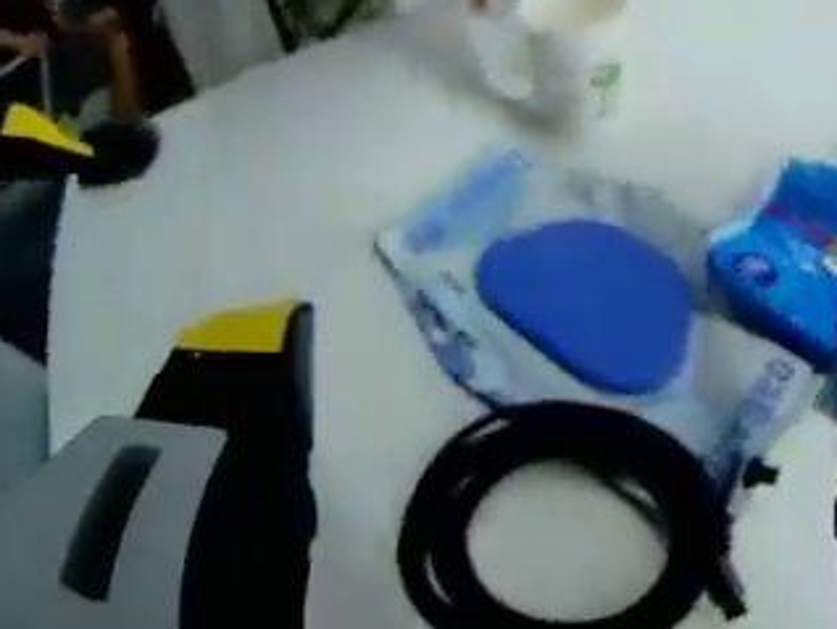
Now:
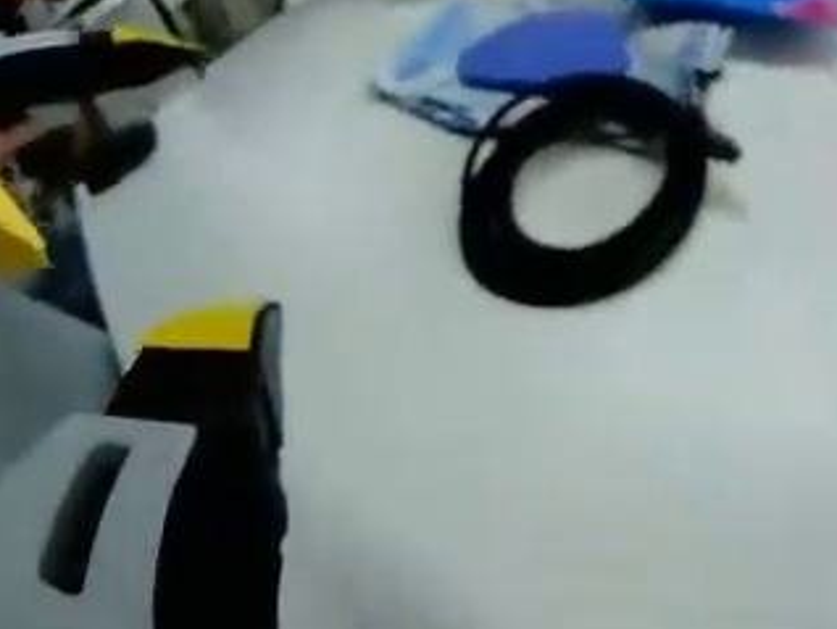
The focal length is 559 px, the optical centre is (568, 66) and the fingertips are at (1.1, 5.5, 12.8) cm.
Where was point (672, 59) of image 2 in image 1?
[734, 398]
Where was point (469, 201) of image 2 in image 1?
[413, 518]
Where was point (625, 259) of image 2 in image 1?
out of view
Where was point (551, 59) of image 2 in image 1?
[588, 311]
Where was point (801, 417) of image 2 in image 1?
out of view
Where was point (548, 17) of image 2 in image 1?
[609, 234]
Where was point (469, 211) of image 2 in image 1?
[409, 534]
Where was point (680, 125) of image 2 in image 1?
[699, 522]
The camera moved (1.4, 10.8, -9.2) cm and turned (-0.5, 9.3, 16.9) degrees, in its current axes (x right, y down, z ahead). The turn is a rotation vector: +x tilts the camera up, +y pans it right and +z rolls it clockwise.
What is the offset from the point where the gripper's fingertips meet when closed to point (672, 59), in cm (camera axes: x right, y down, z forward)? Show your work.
Same point in image 1: (734, 398)
Lens distortion: too large to triangulate
Depth ≈ 27.9 cm
Right of the camera = (x - centre x) * depth / focal length = (672 - 568) * 27.9 / 559 = 5.2 cm
Down from the camera = (y - centre y) * depth / focal length = (59 - 66) * 27.9 / 559 = -0.3 cm
From the fingertips = (right, down, depth) - fingertips = (5.2, -0.3, 27.9) - (1.1, 5.5, 12.8) = (4.1, -5.8, 15.1) cm
Between the fingers? no
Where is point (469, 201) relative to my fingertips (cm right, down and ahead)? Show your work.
Same point in image 1: (413, 518)
Lens distortion: too large to triangulate
Depth ≈ 23.7 cm
Right of the camera ≈ -4.3 cm
Down from the camera ≈ 5.9 cm
From the fingertips = (right, down, depth) - fingertips = (-4.3, 5.9, 23.7) - (1.1, 5.5, 12.8) = (-5.4, 0.4, 10.9) cm
Between the fingers? no
